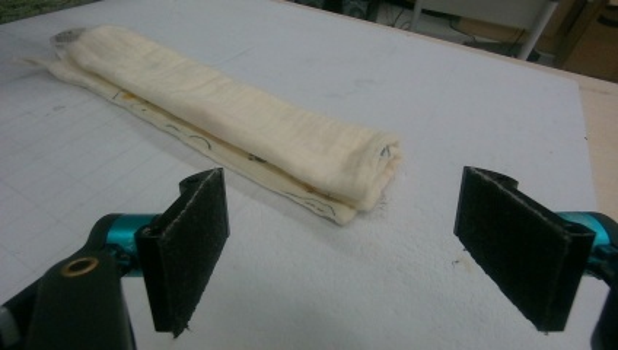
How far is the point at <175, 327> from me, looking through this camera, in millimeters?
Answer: 68 millimeters
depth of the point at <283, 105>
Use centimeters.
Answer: 23.9 centimeters
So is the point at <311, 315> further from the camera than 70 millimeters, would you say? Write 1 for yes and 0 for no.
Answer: 1
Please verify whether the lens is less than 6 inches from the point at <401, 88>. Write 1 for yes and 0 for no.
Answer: 0
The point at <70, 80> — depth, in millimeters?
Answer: 272 millimeters
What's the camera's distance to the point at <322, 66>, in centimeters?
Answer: 32.9 centimeters
